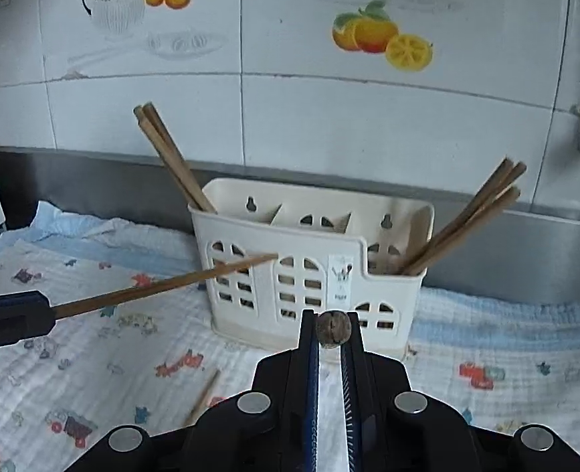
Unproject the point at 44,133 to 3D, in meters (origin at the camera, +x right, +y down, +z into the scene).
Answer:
(-0.393, -0.156, 0.556)

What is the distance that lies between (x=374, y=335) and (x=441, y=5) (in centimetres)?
31.0

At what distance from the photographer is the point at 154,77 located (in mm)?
453

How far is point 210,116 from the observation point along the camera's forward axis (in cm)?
45.8

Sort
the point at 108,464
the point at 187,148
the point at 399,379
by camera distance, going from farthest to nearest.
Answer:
the point at 187,148 > the point at 399,379 > the point at 108,464

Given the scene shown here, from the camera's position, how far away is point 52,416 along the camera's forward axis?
11.87 inches

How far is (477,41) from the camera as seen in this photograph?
330 mm

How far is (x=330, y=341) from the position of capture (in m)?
0.12

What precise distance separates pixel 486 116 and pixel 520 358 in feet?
0.81

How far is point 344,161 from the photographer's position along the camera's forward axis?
43.8 centimetres

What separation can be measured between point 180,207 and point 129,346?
0.19 m

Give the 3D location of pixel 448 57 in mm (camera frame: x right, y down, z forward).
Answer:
(150, -171, 348)

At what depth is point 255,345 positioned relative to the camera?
0.39 meters

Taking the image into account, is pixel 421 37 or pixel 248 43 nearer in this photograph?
pixel 421 37

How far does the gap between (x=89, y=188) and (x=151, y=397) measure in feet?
1.12

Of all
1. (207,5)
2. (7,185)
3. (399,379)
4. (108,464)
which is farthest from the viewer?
(7,185)

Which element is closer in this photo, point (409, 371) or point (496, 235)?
point (409, 371)

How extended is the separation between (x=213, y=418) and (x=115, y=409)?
0.30 metres

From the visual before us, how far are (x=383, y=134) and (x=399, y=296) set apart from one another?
7.04 inches

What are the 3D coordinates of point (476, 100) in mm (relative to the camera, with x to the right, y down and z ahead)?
(182, -133, 360)

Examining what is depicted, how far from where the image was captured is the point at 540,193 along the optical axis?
38.3 centimetres

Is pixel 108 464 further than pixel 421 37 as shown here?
No

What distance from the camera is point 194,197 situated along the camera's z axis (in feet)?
1.03
